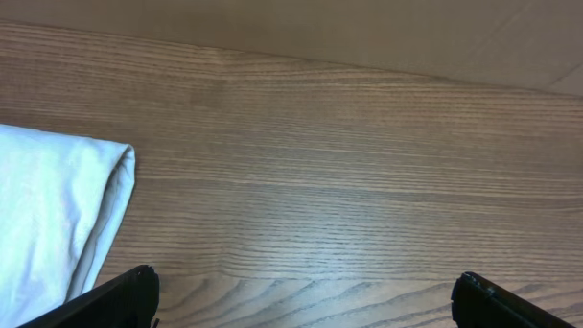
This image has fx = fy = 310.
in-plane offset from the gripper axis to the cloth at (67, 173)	18 centimeters to the left; 3 centimeters down
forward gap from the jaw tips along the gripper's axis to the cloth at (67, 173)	14 centimeters
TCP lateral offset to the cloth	18 centimeters to the left
